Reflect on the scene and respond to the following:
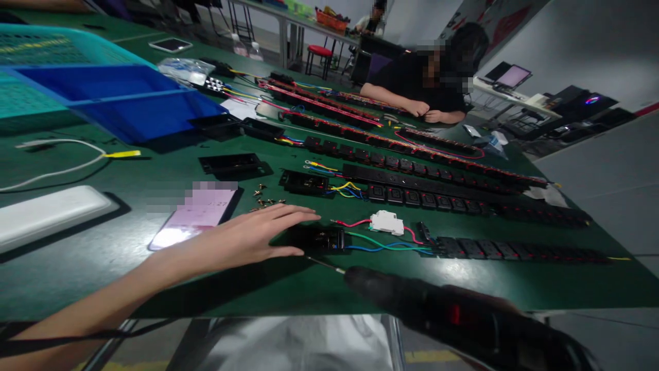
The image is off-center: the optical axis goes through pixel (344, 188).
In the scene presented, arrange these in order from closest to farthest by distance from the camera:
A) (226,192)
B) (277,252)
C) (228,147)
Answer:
(277,252) < (226,192) < (228,147)

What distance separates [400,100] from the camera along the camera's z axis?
81.3cm

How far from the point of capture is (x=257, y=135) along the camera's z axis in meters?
0.47

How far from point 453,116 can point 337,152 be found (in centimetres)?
91.0

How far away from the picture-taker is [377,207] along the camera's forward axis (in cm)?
42.6

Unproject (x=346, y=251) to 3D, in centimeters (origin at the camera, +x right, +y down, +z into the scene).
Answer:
(0.4, 16.8, 32.2)

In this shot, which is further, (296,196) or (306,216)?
(296,196)

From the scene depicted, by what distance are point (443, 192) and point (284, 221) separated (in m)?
0.48

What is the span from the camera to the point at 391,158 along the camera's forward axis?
53.6 centimetres

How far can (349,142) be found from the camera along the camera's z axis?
0.60m

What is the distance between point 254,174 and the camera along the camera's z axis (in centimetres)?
38.8

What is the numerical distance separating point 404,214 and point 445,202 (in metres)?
0.14

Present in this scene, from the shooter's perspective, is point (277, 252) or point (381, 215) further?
point (381, 215)

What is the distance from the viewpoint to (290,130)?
0.56 m

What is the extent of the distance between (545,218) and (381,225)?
0.66 metres

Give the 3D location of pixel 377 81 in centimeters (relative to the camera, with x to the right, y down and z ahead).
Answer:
(21.6, -92.3, 103.7)

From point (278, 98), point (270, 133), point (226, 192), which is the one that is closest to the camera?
point (226, 192)

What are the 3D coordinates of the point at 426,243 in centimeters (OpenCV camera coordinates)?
(20.0, 17.7, 38.7)

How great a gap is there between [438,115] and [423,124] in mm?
93

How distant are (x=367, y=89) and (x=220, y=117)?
0.73 m

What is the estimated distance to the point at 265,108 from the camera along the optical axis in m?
0.57

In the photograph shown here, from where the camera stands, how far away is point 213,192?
12.98 inches

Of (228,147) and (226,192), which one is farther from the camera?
(228,147)
